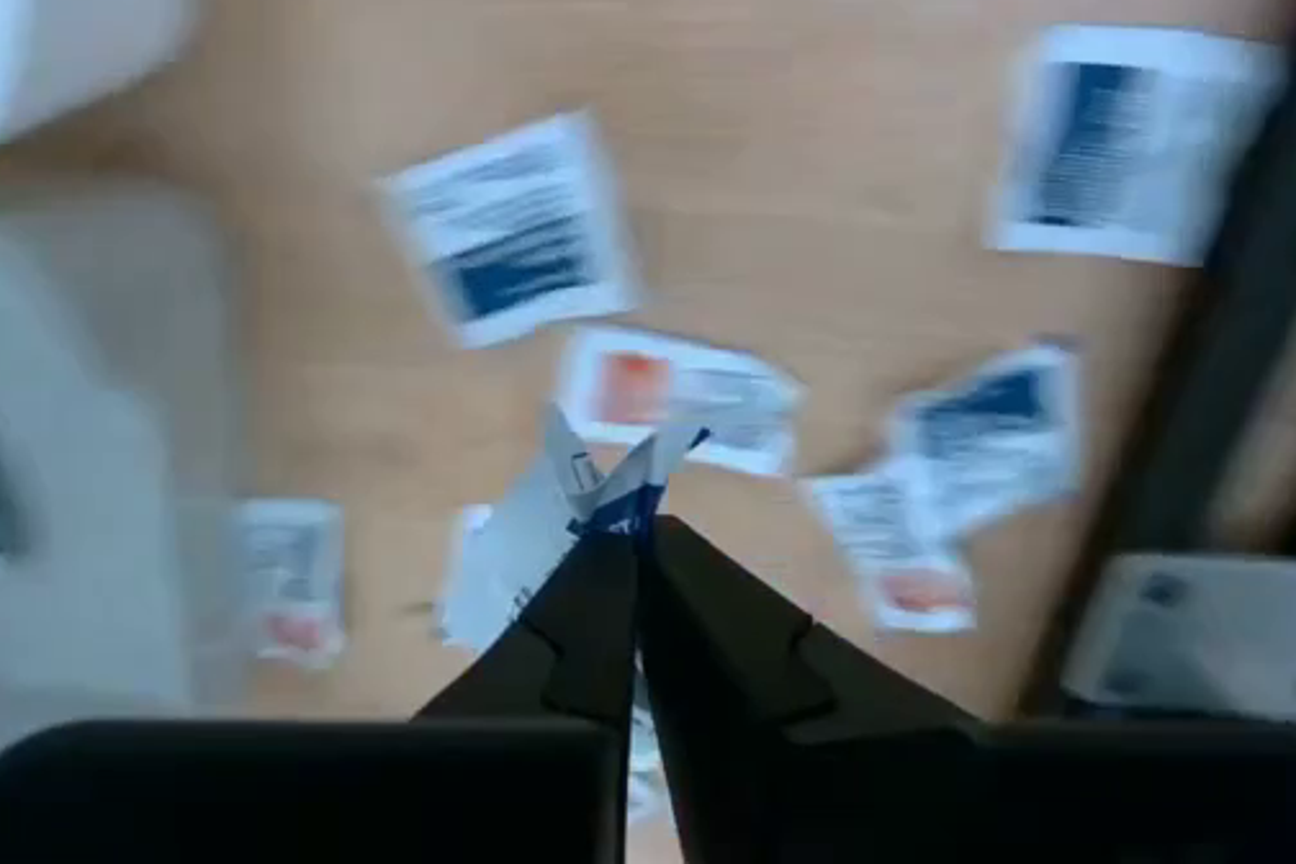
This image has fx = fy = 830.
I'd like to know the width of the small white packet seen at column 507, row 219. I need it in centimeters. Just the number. 5.2
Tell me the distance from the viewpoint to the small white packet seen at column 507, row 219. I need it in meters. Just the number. 0.204
